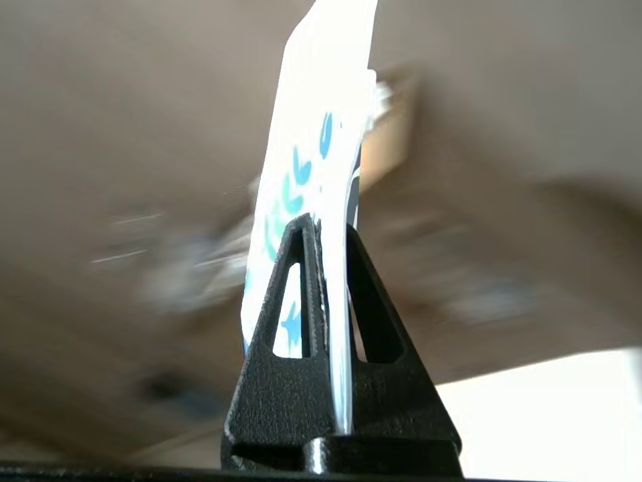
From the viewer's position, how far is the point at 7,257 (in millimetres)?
967

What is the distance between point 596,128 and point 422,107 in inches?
6.81

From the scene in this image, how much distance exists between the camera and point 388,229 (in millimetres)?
625

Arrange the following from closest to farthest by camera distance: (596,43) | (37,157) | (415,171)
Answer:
(596,43)
(415,171)
(37,157)

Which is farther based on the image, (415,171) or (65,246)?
(65,246)

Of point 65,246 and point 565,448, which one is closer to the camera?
point 565,448

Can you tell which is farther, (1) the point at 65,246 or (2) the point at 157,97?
(1) the point at 65,246

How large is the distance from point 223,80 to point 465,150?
29.5 centimetres

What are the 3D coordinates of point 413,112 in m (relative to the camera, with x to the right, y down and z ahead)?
(0.101, -0.143, 0.492)

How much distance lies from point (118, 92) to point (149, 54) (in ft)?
0.287

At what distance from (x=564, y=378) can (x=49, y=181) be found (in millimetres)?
819

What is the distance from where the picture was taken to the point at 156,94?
552 mm

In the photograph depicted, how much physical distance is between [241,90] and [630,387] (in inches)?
20.42

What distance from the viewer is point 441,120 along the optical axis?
0.491 m

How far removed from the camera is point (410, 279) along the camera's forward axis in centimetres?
68.2

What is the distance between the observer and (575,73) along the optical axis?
0.432 metres

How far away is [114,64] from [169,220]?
276mm

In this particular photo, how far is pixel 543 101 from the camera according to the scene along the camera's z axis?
1.500 feet

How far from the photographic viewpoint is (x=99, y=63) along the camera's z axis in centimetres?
53.3

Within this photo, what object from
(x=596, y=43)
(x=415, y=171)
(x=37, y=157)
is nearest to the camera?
(x=596, y=43)

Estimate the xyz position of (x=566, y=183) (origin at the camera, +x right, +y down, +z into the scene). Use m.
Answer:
(0.277, -0.066, 0.519)

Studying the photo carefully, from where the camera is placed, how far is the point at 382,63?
462 mm

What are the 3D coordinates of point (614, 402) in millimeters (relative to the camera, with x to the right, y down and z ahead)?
(285, 158, 449)
